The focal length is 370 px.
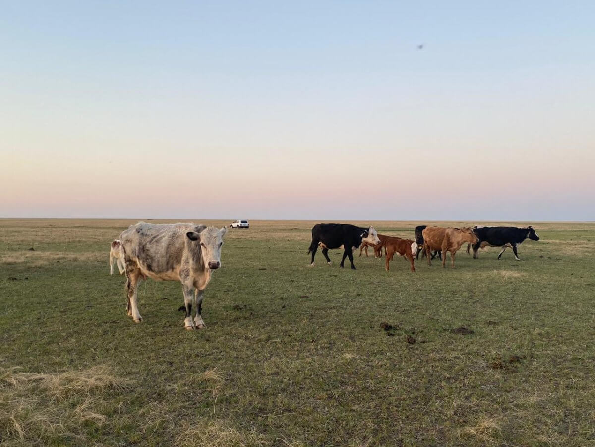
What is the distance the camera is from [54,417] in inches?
161

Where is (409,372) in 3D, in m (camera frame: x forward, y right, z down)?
(5.65, 1.73, 2.30)

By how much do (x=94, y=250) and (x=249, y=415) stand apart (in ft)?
81.1

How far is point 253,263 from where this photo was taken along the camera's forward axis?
19.1 meters

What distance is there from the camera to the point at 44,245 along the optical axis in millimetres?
28016

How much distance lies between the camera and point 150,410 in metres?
4.42

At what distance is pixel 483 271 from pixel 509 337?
32.0ft

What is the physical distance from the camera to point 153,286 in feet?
41.8

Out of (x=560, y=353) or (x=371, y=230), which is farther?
(x=371, y=230)

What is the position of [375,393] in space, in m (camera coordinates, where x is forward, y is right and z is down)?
(4.95, 1.06, 2.30)

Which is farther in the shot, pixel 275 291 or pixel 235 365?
pixel 275 291

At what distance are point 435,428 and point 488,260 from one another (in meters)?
19.2

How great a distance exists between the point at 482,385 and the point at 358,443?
2.43 m

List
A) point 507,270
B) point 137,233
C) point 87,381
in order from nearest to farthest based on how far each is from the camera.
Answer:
point 87,381, point 137,233, point 507,270

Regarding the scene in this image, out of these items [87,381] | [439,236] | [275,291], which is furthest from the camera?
[439,236]

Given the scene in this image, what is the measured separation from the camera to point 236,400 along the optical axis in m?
4.74

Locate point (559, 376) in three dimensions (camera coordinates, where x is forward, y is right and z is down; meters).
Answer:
(5.52, 3.95, 2.30)

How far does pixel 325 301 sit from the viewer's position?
34.7ft

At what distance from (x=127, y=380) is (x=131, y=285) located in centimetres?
387

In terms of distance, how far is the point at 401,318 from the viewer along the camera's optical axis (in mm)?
8719

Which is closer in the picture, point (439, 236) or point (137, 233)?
point (137, 233)

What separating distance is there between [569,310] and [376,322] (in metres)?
5.28

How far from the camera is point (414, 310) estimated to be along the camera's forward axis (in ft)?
31.0
